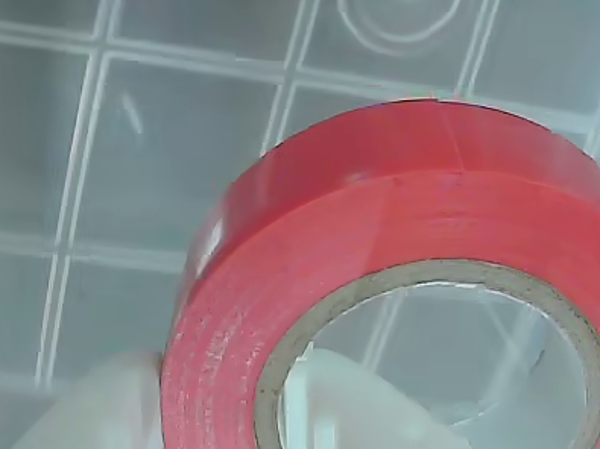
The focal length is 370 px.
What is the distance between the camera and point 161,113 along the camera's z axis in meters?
0.236

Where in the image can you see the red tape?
(407, 226)

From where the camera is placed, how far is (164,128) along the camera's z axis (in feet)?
0.785

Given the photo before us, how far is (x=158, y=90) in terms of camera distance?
0.232 meters

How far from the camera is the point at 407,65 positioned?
0.251 meters
